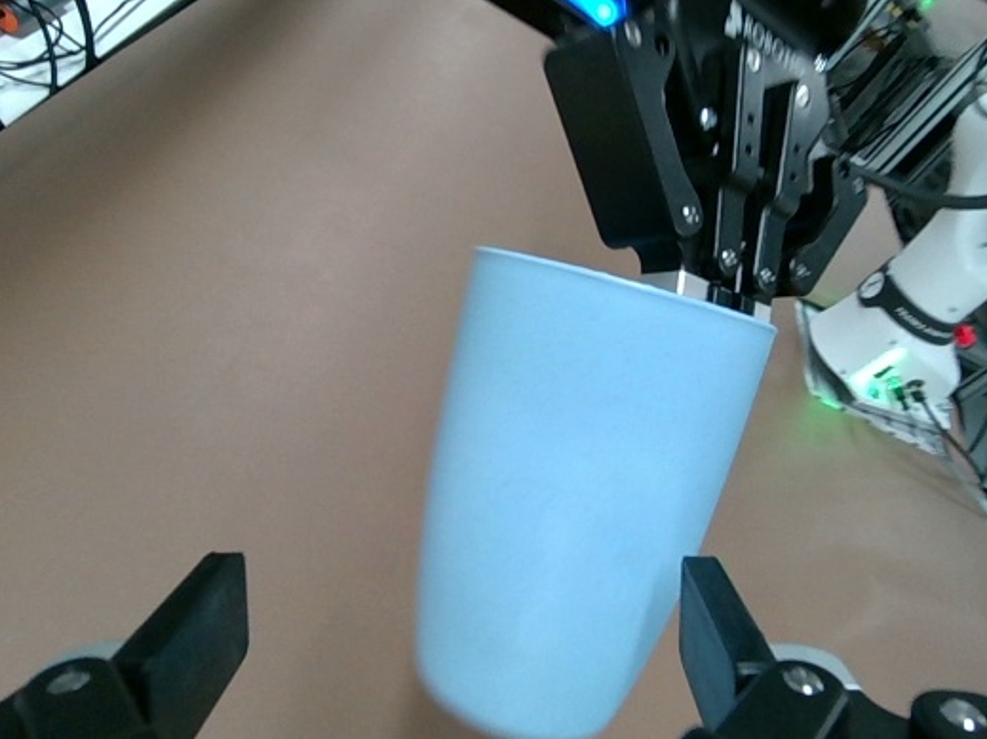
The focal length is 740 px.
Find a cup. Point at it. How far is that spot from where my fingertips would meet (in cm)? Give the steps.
Where the fingertips would meet: at (467, 569), depth ≈ 16.4 cm
Cup: at (603, 392), depth ≈ 15.0 cm
Forward = object depth - fingertip depth = 15.0 - 16.4 = -1.4 cm
Right of the fingertips ≈ 2.9 cm
Down from the fingertips ≈ -4.2 cm
Distance = √(forward² + right² + down²) = √((-1.4)² + 2.9² + (-4.2)²) = 5.3 cm
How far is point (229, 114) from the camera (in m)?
0.850
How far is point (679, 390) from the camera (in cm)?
15.3
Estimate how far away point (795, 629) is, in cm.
69.0
